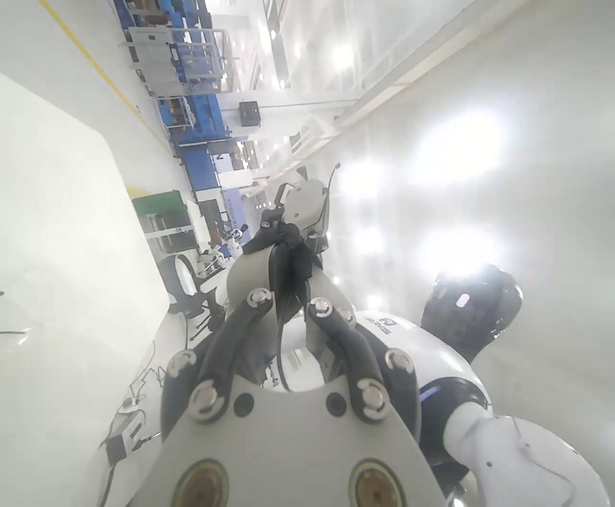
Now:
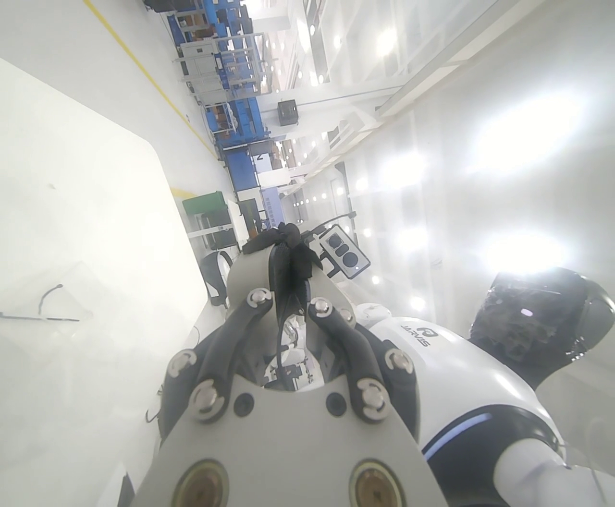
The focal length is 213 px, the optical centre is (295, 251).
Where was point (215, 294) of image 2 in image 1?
[173, 300]
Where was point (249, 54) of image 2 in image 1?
[207, 50]
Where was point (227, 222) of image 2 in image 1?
[187, 223]
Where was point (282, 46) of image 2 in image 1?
[243, 46]
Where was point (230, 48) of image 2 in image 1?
[187, 40]
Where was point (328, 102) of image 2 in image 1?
[290, 108]
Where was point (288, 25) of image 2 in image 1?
[248, 26]
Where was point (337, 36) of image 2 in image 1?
[297, 44]
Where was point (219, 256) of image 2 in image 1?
[177, 260]
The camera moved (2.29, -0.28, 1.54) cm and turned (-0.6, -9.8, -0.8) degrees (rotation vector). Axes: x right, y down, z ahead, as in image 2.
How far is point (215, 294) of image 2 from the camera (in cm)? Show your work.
In image 1: (173, 300)
Lens distortion: small
Corrected for the turn = (173, 300) rotated by (0.6, 9.8, 0.8) degrees = (217, 293)
Parallax in x = 217 - 215 = 2 px, too small to triangulate
Depth by eye ≈ 260.2 cm
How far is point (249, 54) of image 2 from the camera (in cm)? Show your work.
In image 1: (207, 50)
Lens distortion: small
Corrected for the turn = (207, 50) rotated by (0.6, 9.8, 0.8) degrees = (249, 55)
Parallax in y = 55 - 54 = 1 px, too small to triangulate
Depth by eye ≈ 422.0 cm
